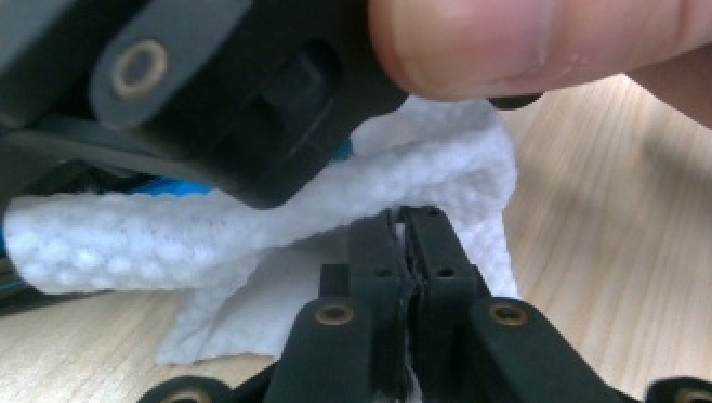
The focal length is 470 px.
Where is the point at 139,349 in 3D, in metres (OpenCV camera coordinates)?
(-0.044, 0.030, 0.094)

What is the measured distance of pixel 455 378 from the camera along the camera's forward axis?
72 millimetres

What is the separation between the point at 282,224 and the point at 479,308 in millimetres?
38

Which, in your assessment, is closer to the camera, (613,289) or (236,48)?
(236,48)

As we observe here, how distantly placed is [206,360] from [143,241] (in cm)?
3.9

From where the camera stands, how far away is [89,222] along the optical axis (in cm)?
6.7

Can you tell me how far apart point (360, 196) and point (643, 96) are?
0.164 m

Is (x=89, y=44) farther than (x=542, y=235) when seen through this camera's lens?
No

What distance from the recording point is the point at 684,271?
5.88 inches

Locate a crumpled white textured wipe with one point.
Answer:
(215,237)

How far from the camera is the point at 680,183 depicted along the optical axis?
0.563 ft

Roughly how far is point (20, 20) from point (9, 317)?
7.6 centimetres

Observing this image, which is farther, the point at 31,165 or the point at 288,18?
the point at 31,165

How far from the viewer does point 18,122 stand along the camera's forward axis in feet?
0.140

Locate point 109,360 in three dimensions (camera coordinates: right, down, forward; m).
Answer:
(-0.049, 0.032, 0.092)

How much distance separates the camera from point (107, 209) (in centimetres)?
6.8

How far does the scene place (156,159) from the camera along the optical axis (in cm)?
3.6

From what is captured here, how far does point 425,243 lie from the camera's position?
80mm
